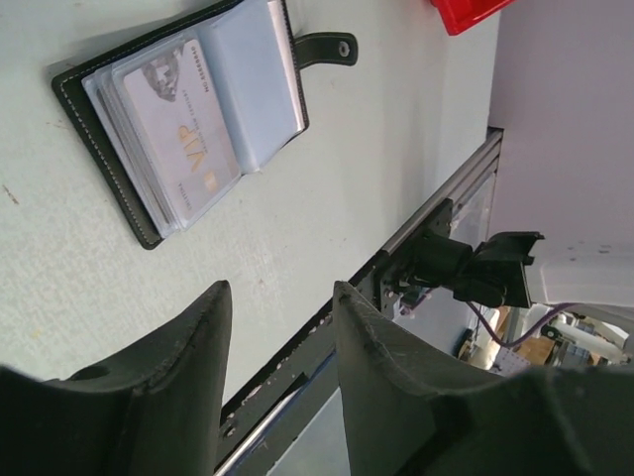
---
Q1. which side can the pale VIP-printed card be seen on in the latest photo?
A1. left

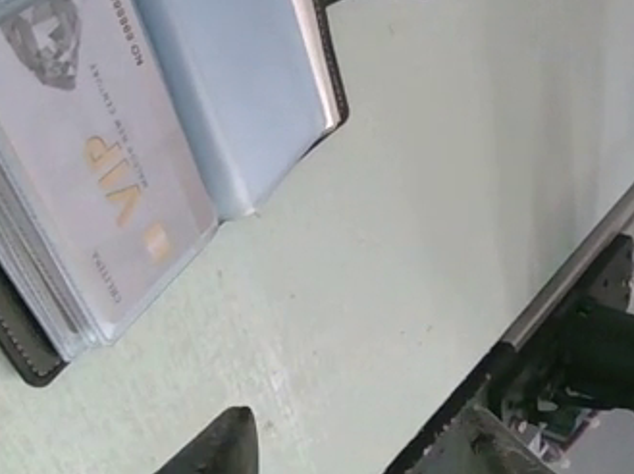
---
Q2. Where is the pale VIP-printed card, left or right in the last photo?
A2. left

